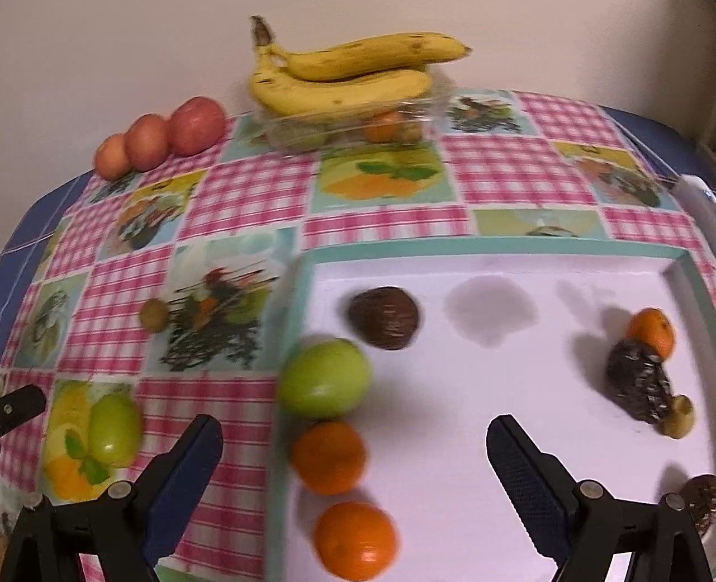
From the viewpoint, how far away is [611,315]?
0.576 ft

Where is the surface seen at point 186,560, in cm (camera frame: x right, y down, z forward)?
(-9.7, 14.8, 12.9)

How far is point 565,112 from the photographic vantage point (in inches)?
12.55

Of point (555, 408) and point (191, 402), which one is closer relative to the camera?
point (555, 408)

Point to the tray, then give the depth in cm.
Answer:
[488,250], 19.3 cm

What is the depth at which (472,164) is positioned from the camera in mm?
265

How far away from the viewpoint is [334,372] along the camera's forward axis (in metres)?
0.146

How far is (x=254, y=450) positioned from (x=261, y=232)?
15.7cm

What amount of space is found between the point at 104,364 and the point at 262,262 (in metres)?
0.153

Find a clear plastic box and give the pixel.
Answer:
[354,126]

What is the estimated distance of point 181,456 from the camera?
0.076m

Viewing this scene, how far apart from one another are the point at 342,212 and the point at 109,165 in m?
0.360

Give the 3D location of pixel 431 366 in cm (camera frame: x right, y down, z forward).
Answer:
(3.9, 4.0, 17.7)

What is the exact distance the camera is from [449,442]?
0.502 feet

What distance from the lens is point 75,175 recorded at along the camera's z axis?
445mm

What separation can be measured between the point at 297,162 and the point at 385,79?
4.44 inches

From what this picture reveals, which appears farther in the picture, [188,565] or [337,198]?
[337,198]

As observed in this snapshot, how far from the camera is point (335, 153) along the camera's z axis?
0.989 ft
